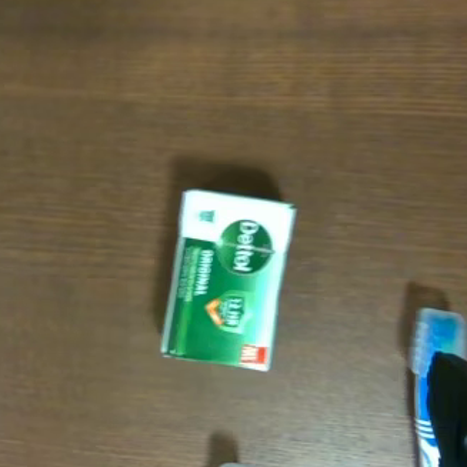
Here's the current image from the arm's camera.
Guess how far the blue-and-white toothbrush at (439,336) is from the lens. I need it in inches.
Roughly 9.6 inches.
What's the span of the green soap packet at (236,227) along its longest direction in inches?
Around 3.4 inches long.
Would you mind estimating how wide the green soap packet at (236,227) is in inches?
It's about 2.1 inches across.
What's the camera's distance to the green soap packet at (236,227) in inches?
9.3 inches from the camera.
